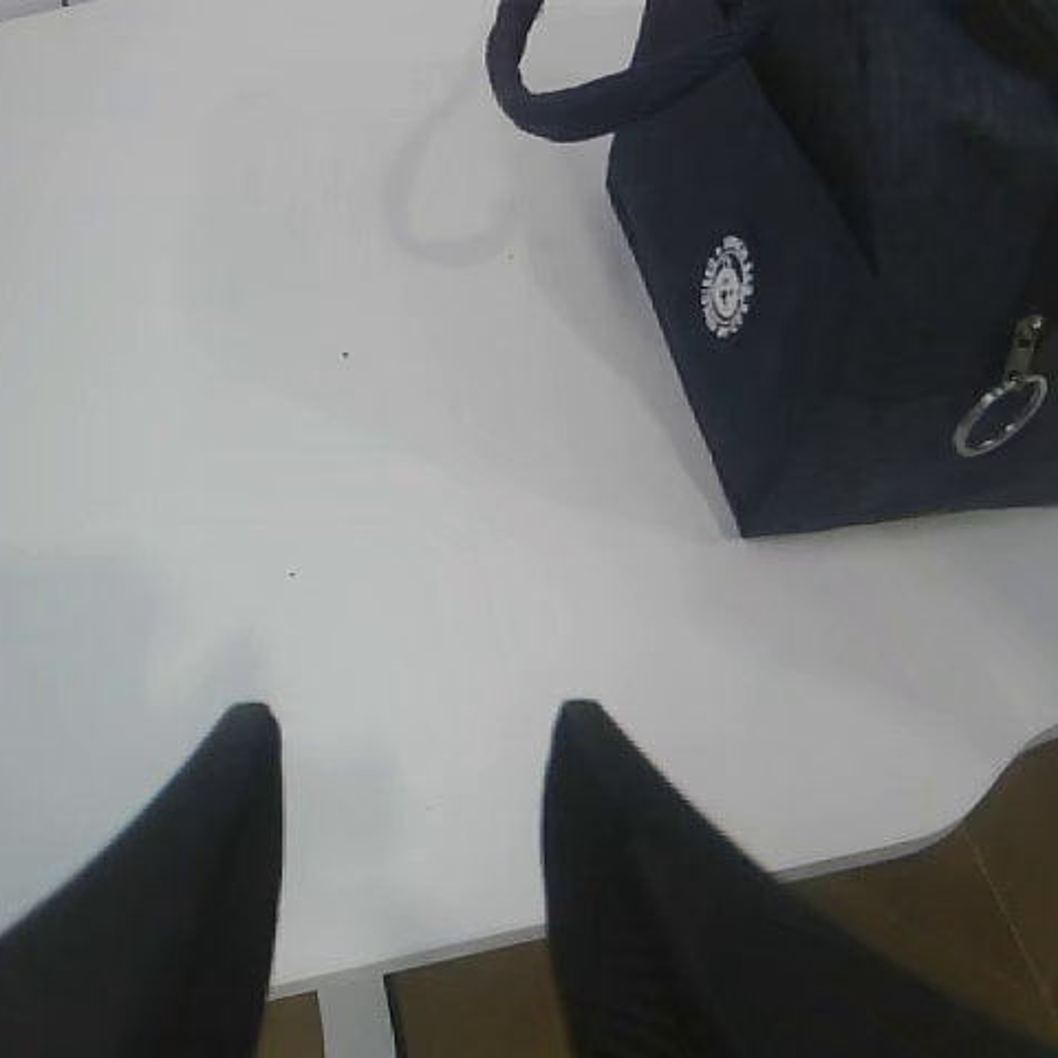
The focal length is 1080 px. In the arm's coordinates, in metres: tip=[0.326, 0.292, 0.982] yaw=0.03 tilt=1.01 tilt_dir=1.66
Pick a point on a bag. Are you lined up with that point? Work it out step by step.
Bag: pixel (854, 265)
Where the gripper would land if lowered vertically: below the image
Gap right in the image ≈ 0.113 m
Gap up in the image ≈ 0.186 m
Image right, in the arm's axes = (cos(yaw), sin(yaw)) = (cos(0.03), sin(0.03)) = (1.000, 0.030)
Image up, in the arm's axes = (-sin(yaw), cos(yaw)) = (-0.030, 1.000)
Move = gap right × image right + gap up × image up = 0.113 × (1.000, 0.030) + 0.186 × (-0.030, 1.000) = (0.107, 0.189) m
Goal = tip + move = (0.326, 0.292) + (0.107, 0.189) = (0.433, 0.481) m
Distance to move = √(0.107² + 0.189²) = 0.217 m
Lined up (within 0.02 m)? 0.217 ≥ 0.02, so no
